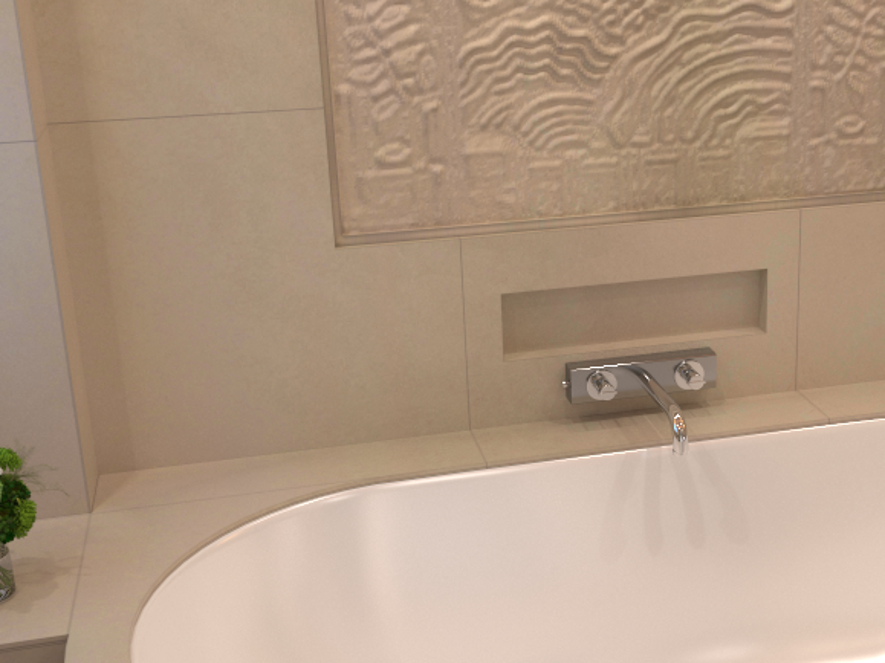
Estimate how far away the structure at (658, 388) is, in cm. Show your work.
Edge pixels: (563, 382), (714, 382)
Actual size: about 26.9 cm
Size in pixels = 714 - 563 = 151 px
Focal length: about 1360 px
Depth = focal length * actual size / size in pixels = 1360 * 26.9 / 151 = 242.3 cm
